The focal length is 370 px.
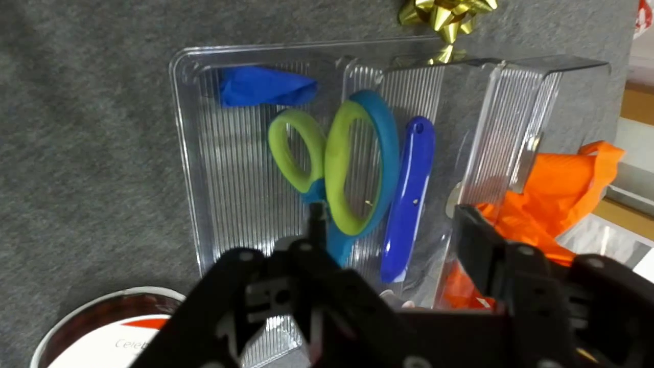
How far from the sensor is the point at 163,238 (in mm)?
227

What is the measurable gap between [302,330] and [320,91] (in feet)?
0.526

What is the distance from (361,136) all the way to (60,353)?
0.688ft

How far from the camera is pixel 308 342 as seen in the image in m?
0.111

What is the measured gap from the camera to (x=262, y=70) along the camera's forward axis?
201 millimetres

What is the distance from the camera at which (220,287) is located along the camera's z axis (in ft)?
0.329

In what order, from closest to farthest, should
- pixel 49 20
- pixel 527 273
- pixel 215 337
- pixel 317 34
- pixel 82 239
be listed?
pixel 215 337 → pixel 527 273 → pixel 49 20 → pixel 82 239 → pixel 317 34

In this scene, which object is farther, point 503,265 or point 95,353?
point 95,353

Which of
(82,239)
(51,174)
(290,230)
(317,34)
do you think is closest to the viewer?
(51,174)

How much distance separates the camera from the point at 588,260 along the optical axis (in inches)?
4.58

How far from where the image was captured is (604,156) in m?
0.248

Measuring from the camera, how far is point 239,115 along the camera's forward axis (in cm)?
22.0

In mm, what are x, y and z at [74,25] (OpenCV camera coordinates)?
(-109, -69, 162)

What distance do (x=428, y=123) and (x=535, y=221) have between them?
111 millimetres

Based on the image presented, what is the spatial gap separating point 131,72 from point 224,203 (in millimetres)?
92

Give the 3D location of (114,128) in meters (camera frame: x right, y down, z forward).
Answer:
(-0.106, -0.029, 0.187)

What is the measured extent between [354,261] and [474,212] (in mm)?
153

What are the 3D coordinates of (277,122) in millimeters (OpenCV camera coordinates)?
(-29, -37, 221)

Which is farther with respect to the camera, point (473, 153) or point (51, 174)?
point (473, 153)

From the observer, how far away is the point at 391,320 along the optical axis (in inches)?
3.22

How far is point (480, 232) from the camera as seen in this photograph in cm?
14.2

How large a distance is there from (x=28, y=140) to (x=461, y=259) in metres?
0.200

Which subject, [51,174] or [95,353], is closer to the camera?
[51,174]
